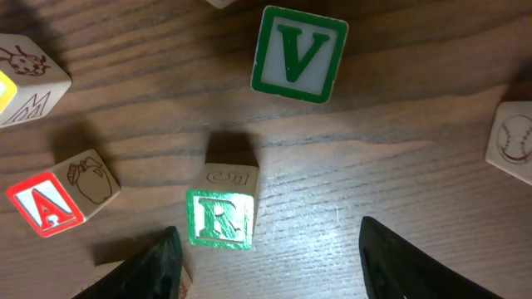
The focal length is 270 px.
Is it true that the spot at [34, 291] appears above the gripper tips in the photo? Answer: no
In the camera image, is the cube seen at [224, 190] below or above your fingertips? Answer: above
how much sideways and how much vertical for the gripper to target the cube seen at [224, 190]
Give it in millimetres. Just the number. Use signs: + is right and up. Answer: [-17, 5]
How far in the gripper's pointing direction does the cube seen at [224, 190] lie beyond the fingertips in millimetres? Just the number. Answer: 28
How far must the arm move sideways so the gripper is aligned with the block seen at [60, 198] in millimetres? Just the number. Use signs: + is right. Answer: -94
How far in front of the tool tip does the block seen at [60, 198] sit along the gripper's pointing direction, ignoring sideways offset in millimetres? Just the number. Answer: 30
